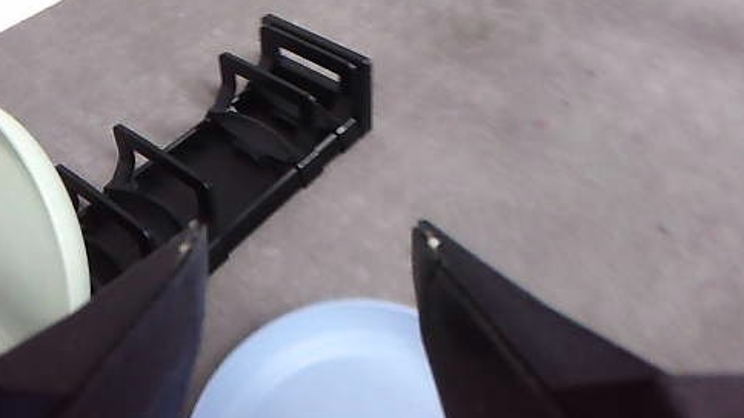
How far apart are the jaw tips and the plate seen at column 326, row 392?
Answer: Close to 340 mm.
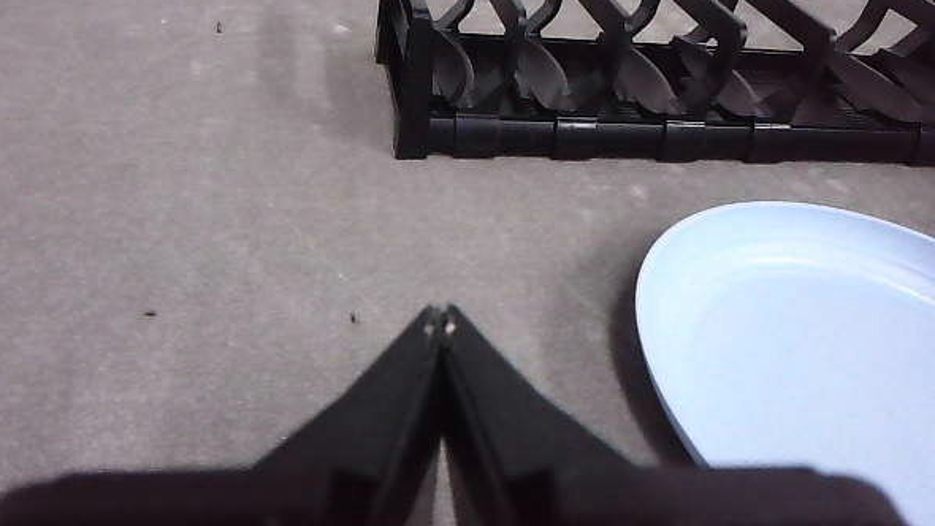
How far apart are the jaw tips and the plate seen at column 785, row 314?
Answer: Close to 222 mm.
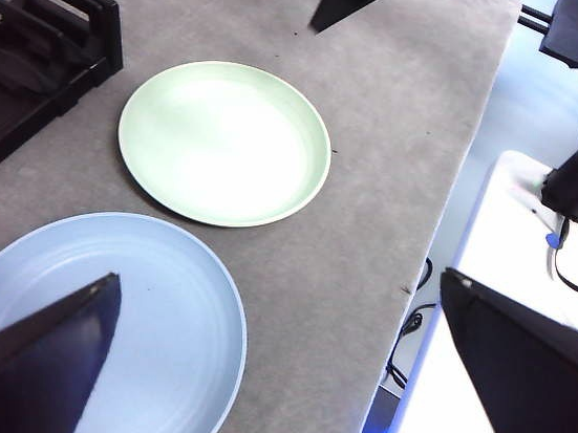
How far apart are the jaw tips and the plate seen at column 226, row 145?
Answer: Close to 353 mm.
